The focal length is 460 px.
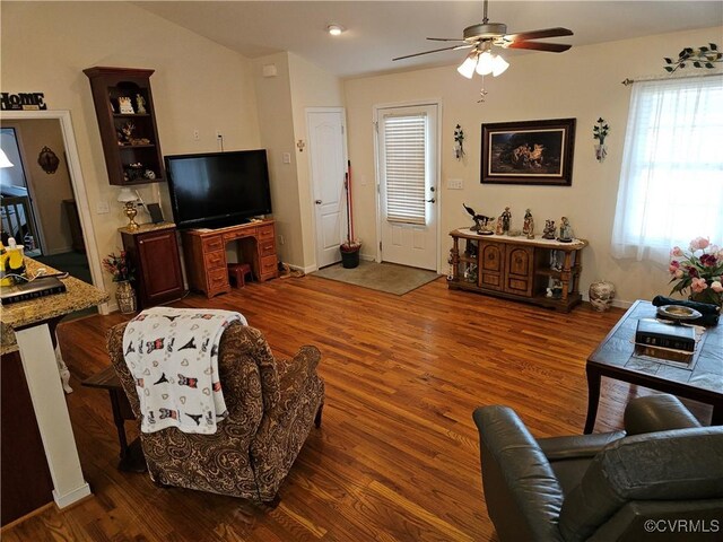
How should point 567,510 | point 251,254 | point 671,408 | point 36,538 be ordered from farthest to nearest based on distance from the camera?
point 251,254 → point 36,538 → point 671,408 → point 567,510

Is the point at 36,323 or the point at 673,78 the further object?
the point at 673,78

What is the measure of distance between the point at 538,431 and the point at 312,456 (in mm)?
1367

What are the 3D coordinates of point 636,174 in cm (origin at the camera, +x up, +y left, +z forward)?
(88, -252, 423)

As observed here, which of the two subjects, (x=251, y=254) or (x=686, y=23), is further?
(x=251, y=254)

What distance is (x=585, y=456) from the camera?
6.12ft

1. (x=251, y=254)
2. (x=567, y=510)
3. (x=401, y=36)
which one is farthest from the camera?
(x=251, y=254)

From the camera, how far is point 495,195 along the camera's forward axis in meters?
5.31

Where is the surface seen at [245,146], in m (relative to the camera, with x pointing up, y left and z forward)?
(1.66, 1.54, 6.13)

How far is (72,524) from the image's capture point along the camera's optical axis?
224 centimetres

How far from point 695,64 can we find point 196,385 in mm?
4458

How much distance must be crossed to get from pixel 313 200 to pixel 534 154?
282cm

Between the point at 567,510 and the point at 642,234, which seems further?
the point at 642,234

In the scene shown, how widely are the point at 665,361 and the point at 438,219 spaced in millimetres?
3693

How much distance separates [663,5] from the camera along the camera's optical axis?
11.3 feet

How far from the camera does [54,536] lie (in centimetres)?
218

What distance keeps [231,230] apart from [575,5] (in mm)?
4123

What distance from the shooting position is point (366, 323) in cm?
455

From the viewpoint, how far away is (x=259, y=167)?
19.9ft

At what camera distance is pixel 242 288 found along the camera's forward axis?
578cm

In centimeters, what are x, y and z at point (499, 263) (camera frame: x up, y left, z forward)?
(8, -150, 501)

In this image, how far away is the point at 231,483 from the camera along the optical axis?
2.18 metres

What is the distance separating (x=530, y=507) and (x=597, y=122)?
4086mm
